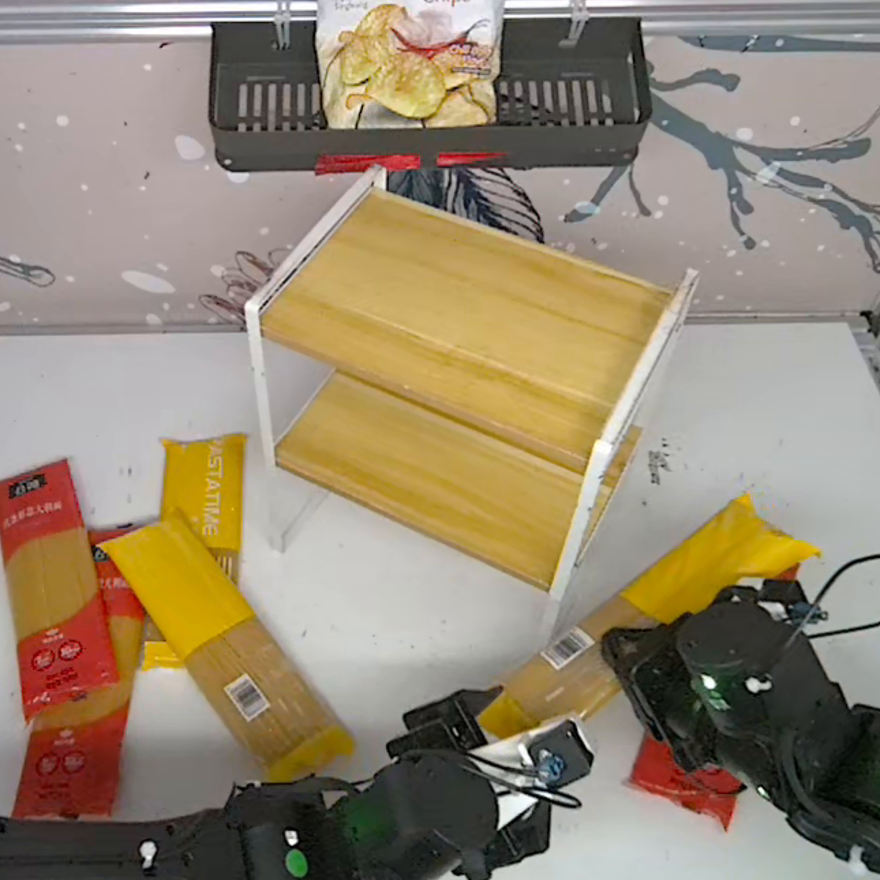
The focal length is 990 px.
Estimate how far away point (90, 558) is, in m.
0.997
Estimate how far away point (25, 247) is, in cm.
119.4
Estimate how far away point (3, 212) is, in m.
1.140
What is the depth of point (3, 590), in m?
0.991
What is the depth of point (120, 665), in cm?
92.3
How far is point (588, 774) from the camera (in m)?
0.614
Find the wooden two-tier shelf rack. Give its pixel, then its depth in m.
(470, 386), 0.737 m
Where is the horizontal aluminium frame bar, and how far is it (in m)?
(807, 0), 0.942 m
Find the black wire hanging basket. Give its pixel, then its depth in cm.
(561, 88), 96.6 cm
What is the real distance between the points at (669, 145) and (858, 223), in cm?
27.5
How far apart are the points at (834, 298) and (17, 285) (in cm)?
101.7
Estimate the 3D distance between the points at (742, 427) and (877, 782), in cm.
65.5
